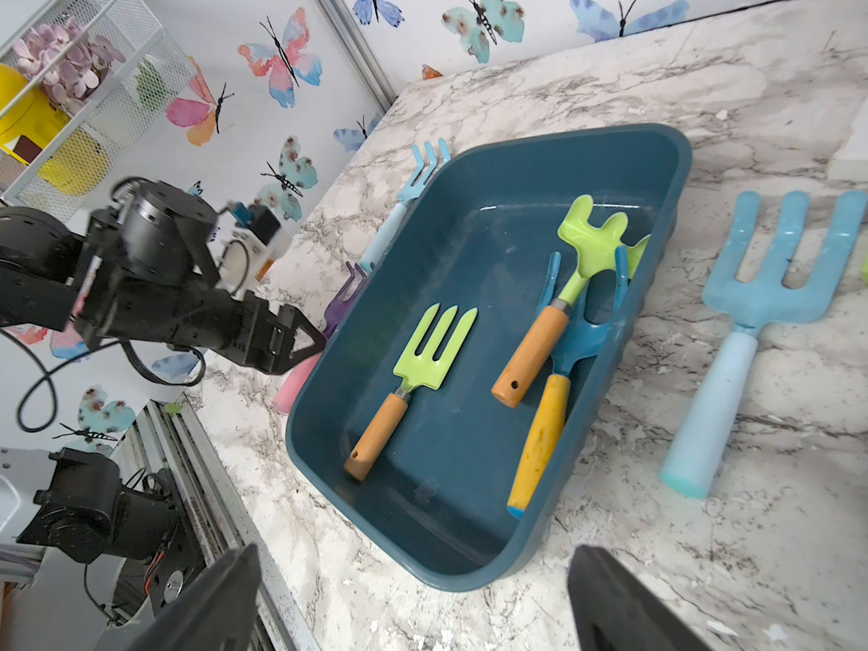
The light blue plastic fork seen at (x=775, y=287): still ahead of the fingertips after they advance 420 millimeters in the direction they face? Yes or no? no
I need to line up with the light blue plastic fork seen at (x=775, y=287). How far sideways? In mm, please. 244 to the right
For alignment with the light blue plastic fork seen at (x=775, y=287), how much vertical motion in the tool frame does the gripper need? In mm, please. 5 up
